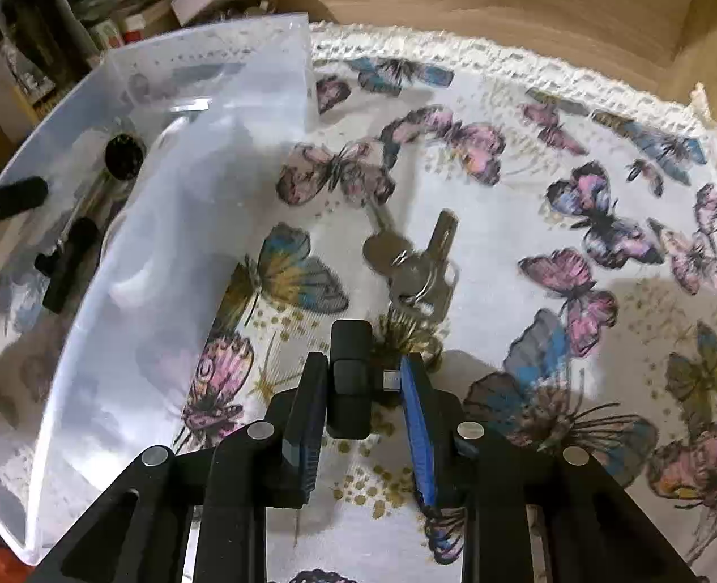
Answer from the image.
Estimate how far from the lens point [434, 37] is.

0.220 meters

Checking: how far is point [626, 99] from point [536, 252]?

0.202 meters

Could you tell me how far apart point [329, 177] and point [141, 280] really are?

0.118 meters

